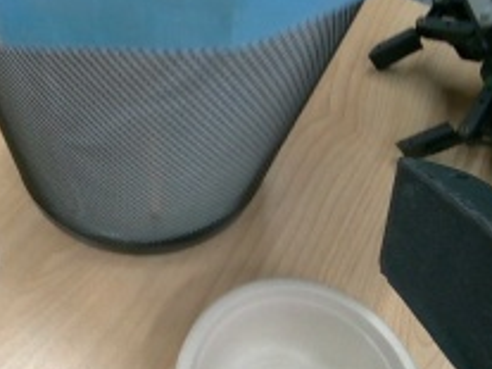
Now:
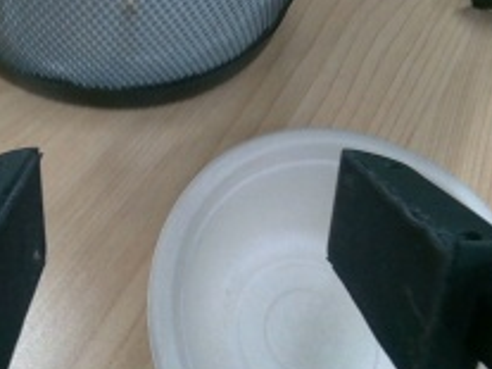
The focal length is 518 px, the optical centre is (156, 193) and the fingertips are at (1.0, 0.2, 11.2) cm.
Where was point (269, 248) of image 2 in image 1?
[255, 352]
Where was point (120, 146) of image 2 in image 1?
[151, 282]
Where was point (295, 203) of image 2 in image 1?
[271, 324]
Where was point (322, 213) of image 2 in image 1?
[292, 329]
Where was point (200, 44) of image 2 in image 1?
[204, 202]
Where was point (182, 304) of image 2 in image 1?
out of view
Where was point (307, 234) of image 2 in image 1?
[282, 343]
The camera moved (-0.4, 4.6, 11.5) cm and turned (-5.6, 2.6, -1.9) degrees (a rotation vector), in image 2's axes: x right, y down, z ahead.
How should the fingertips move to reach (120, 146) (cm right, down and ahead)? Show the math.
Same point in image 1: (151, 282)
Lens distortion: small
Without the rotation = (151, 282) rotated by (5.6, -2.6, 1.9) degrees = (126, 230)
Disparity in y = 230 - 146 = 84 px
Pixels from centre = 230 - 193 = 37 px
Depth = (focal length × move down - pixels from centre × move ahead) / disparity = (518 × 4.6 - 37 × 11.5) / 84 = (2382.8 - 425.5) / 84 = 1957.3 / 84 = 23.3 cm
Right of the camera = (x - centre x) × depth / focal length = (120 - 156) × 23.3 / 518 = -1.6 cm
Down from the camera = (y - centre y) × depth / focal length = (146 - 193) × 23.3 / 518 = -2.1 cm
Offset = (right, down, depth) - fingertips = (-1.6, -2.1, 23.3) - (1.0, 0.2, 11.2) = (-2.6, -2.3, 12.1) cm
Between the fingers? no
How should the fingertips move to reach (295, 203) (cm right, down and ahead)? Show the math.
Same point in image 1: (271, 324)
Lens distortion: small
Without the rotation = (271, 324) rotated by (5.6, -2.6, 1.9) degrees = (241, 274)
Disparity in y = 274 - 203 = 71 px
Pixels from centre = 274 - 193 = 81 px
Depth = (focal length × move down - pixels from centre × move ahead) / disparity = (518 × 4.6 - 81 × 11.5) / 71 = (2382.8 - 931.5) / 71 = 1451.3 / 71 = 20.4 cm
Right of the camera = (x - centre x) × depth / focal length = (295 - 156) × 20.4 / 518 = 5.5 cm
Down from the camera = (y - centre y) × depth / focal length = (203 - 193) × 20.4 / 518 = 0.4 cm
Offset = (right, down, depth) - fingertips = (5.5, 0.4, 20.4) - (1.0, 0.2, 11.2) = (4.5, 0.2, 9.2) cm
Between the fingers? no
